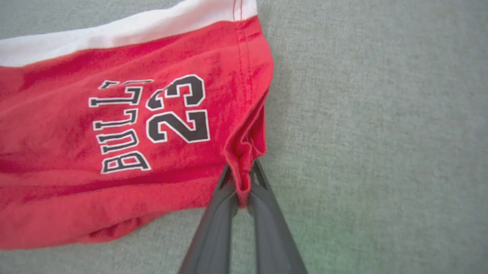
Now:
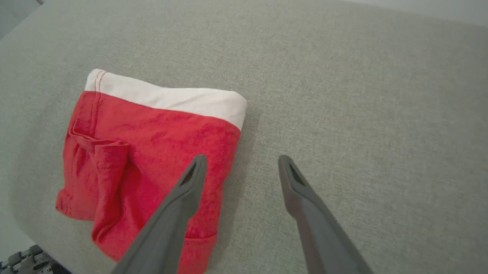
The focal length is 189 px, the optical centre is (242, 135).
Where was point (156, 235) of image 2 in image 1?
on the gripper
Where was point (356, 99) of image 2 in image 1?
[289, 188]
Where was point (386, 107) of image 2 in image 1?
[341, 200]
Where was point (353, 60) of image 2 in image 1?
[286, 96]
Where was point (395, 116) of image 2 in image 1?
[357, 219]
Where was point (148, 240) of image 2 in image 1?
on the gripper
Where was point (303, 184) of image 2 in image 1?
on the gripper
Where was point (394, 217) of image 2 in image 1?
out of view
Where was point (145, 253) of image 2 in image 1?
on the gripper
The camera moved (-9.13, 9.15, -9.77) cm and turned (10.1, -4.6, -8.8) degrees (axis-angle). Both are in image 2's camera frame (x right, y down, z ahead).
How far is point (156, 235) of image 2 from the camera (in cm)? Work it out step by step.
In image 1: it moves with the camera, so can't triangulate
Depth by eye: about 6.2 cm
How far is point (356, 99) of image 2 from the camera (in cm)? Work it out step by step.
In image 1: (289, 188)
Lens distortion: small
Without the rotation = (289, 188) rotated by (-10.1, 4.6, 8.8) degrees = (297, 237)
Parallax in y = 237 - 99 = 138 px
Pixels from centre = 237 - 135 = 102 px
Depth = (focal length * move down - pixels from centre * move ahead) / parallax = (189 * 9.15 - 102 * (-9.77)) / 138 = (1729.35 - (-996.54)) / 138 = 2725.89 / 138 = 19.8 cm
